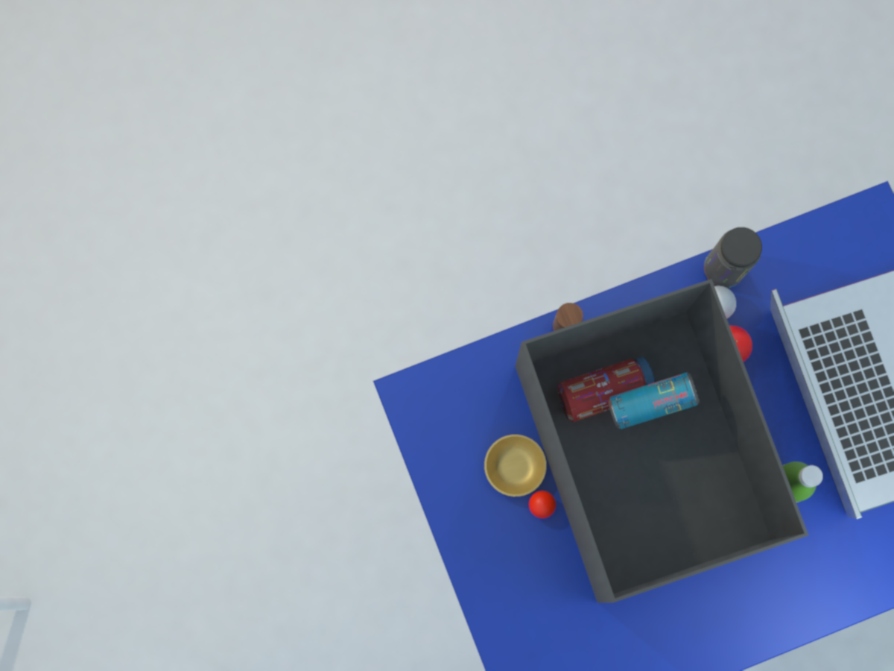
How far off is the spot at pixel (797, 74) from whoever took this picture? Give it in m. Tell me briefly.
About 3.32 m from the camera.
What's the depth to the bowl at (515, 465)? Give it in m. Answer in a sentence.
I'd estimate 2.28 m.
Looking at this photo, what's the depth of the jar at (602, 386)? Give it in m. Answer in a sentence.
Its depth is about 2.23 m.
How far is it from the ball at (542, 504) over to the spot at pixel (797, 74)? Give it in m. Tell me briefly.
Roughly 1.55 m in a straight line.
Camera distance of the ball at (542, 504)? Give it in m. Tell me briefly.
2.23 m from the camera.
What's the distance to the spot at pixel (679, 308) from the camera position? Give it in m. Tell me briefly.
2.26 m.
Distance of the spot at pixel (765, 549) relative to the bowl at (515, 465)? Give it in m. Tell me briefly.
Around 0.43 m.
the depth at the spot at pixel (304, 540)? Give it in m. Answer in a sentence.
I'd say 3.12 m.
